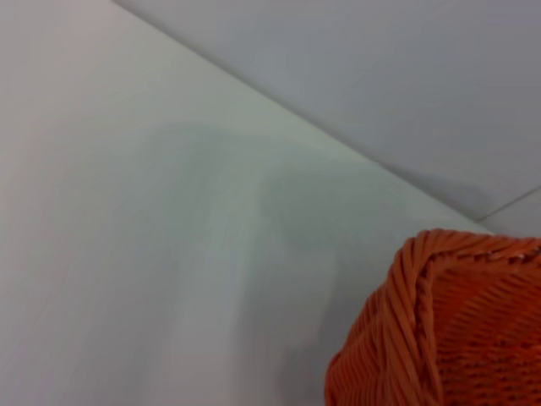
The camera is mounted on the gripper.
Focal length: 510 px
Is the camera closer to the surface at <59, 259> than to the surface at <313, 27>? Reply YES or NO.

YES

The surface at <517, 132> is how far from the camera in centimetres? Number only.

42

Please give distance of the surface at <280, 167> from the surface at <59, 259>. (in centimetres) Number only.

17

